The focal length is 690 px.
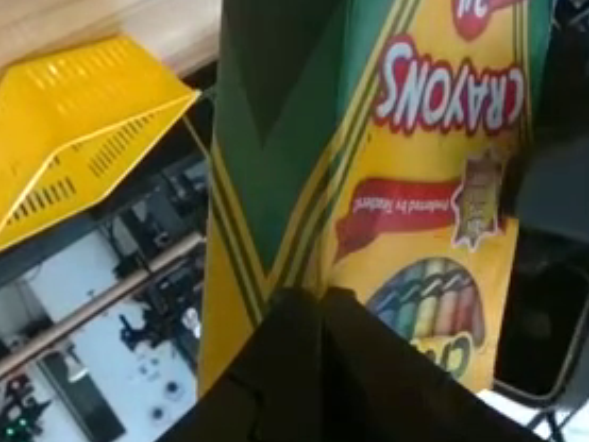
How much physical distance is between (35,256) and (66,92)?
235.5 cm

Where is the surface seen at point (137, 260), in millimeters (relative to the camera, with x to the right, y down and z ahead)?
(-674, 165, 2910)

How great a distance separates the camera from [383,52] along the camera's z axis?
0.342ft

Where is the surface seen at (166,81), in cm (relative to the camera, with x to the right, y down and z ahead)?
(-7.7, -8.4, 40.8)

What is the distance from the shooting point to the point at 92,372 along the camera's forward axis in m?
3.036

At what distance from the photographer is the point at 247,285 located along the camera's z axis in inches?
4.53

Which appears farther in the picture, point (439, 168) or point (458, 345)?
point (458, 345)

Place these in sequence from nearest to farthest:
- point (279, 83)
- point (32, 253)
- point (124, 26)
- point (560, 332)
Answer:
point (279, 83) < point (560, 332) < point (124, 26) < point (32, 253)

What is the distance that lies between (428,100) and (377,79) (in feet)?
0.053

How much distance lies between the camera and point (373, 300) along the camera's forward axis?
11.7cm

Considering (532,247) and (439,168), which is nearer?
(439,168)

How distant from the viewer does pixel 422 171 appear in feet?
0.391

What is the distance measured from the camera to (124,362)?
314.2 cm

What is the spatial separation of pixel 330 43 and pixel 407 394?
5.2 centimetres

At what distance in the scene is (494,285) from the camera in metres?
0.151

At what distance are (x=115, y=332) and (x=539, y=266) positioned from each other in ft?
10.120

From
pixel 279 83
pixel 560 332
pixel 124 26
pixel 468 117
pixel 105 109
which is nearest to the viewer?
pixel 279 83

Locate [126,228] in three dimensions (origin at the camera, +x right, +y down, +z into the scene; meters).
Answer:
(-0.779, 0.032, 3.145)

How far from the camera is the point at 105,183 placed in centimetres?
49.9

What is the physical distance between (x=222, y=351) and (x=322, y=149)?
4.1 cm

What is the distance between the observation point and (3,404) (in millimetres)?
2748

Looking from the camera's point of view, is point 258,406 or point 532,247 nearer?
point 258,406

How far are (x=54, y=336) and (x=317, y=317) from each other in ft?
8.661
